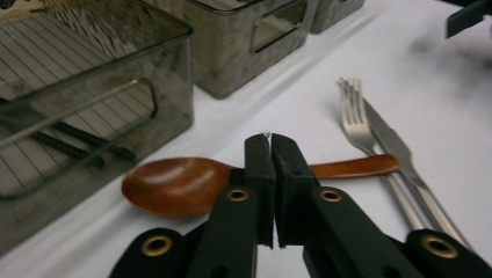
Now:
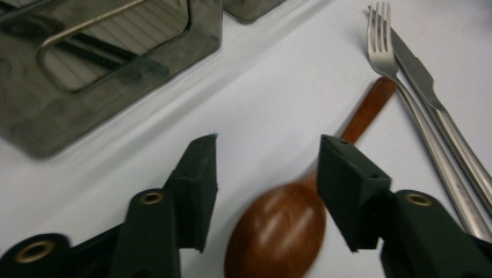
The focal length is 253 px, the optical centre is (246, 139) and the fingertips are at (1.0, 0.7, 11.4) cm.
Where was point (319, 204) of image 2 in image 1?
out of view
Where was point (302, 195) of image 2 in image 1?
out of view
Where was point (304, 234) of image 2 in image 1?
out of view
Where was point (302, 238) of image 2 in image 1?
out of view
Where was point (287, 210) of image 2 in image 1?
out of view
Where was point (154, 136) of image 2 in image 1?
[112, 232]
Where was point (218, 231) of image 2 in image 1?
out of view
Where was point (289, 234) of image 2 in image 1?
out of view
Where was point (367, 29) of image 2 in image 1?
[340, 100]
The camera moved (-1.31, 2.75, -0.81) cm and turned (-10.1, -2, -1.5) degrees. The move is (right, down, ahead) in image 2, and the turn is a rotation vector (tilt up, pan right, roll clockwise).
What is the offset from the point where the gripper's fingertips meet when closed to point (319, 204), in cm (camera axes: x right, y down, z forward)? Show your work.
Match in image 1: out of view, so can't triangulate
Estimated depth ≈ 12.0 cm
Right of the camera = (x - centre x) × depth / focal length = (319 - 246) × 12.0 / 253 = 3.5 cm
Down from the camera = (y - centre y) × depth / focal length = (204 - 139) × 12.0 / 253 = 3.1 cm
From the fingertips = (right, down, depth) - fingertips = (3.5, 3.1, 12.0) - (1.0, 0.7, 11.4) = (2.5, 2.4, 0.6) cm
Between the fingers? no
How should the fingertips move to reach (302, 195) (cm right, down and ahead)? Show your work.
Match in image 1: out of view, so can't triangulate
Estimated depth ≈ 12.0 cm
Right of the camera = (x - centre x) × depth / focal length = (302 - 246) × 12.0 / 253 = 2.7 cm
Down from the camera = (y - centre y) × depth / focal length = (195 - 139) × 12.0 / 253 = 2.7 cm
From the fingertips = (right, down, depth) - fingertips = (2.7, 2.7, 12.0) - (1.0, 0.7, 11.4) = (1.7, 2.0, 0.6) cm
Between the fingers? no
